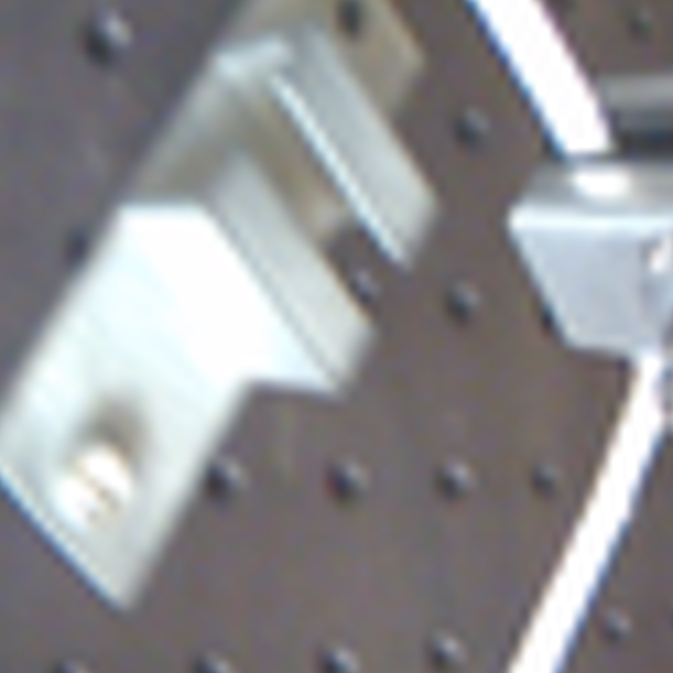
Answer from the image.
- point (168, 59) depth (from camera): 0.177 m.
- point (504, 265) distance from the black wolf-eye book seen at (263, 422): Not in view.
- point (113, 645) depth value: 0.174 m.
